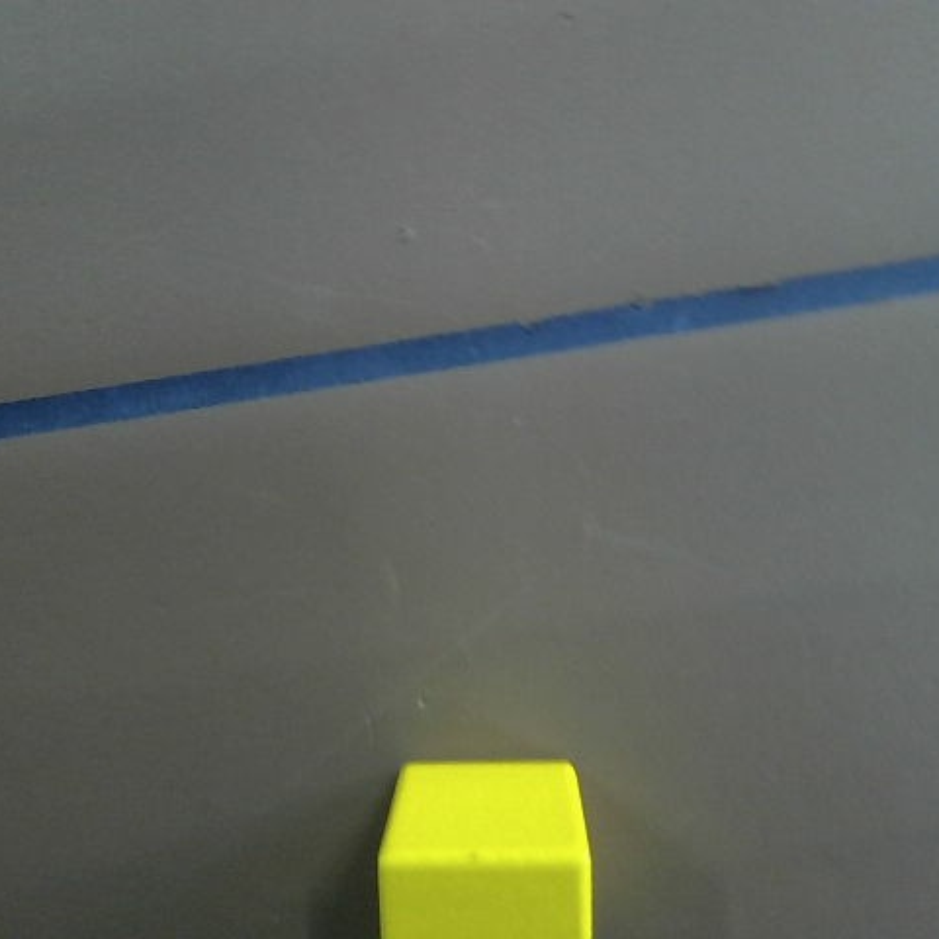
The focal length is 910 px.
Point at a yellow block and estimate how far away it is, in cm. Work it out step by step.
Location: (486, 848)
Endpoints: (380, 849), (589, 849)
Span in pixels = 589 - 380 = 209 px
Physical span ≈ 5.0 cm
Distance = focal length × physical span / span in pixels = 910 × 5.0 / 209 = 21.8 cm
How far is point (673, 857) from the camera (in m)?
0.265
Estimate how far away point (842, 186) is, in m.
0.247
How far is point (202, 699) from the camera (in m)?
0.263
